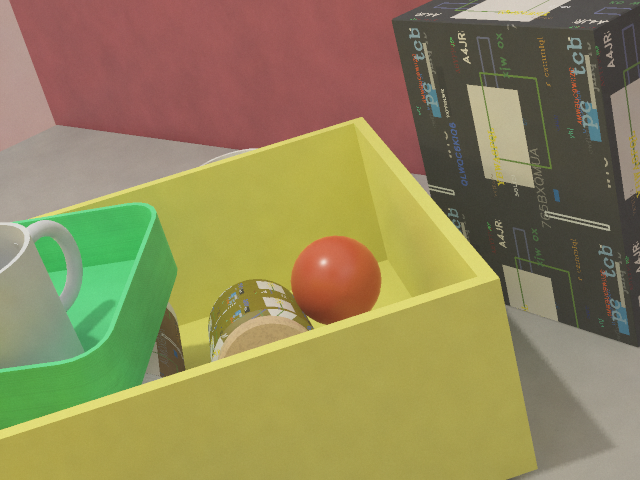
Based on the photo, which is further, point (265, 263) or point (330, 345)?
point (265, 263)

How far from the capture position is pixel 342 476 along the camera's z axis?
0.551 meters

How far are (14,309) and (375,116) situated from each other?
49.9cm

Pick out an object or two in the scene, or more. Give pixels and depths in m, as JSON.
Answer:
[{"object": "mug", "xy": [35, 297], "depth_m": 0.590}]

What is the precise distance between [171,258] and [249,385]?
20.0 centimetres

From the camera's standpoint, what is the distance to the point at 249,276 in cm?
81.9

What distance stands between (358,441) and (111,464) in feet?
0.411

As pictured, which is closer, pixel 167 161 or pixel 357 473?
pixel 357 473

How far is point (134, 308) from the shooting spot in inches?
24.46

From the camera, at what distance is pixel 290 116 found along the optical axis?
1.093 metres

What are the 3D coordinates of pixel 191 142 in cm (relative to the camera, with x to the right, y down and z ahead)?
(-15.2, -11.6, 125.1)

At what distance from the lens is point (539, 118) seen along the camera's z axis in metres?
0.629

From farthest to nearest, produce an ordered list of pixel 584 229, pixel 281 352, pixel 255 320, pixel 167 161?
pixel 167 161, pixel 584 229, pixel 255 320, pixel 281 352

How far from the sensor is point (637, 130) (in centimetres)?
60.9

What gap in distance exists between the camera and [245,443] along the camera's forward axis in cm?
53.2

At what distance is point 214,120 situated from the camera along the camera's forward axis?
119.5 cm

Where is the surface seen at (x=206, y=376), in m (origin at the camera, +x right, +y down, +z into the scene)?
(-0.055, 0.066, 0.513)

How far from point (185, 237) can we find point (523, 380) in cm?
28.3
